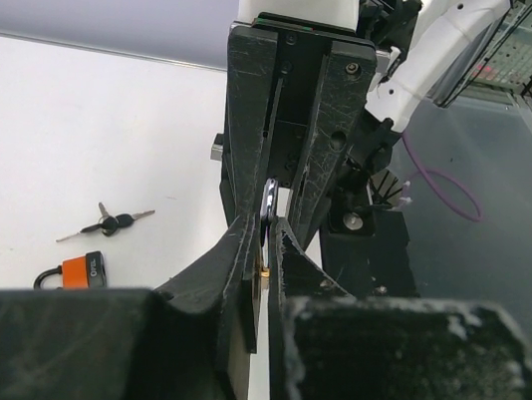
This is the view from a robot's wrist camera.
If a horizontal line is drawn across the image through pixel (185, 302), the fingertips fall above it.
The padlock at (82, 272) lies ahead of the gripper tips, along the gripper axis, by 11 centimetres.
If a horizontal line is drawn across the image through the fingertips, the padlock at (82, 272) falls below it.
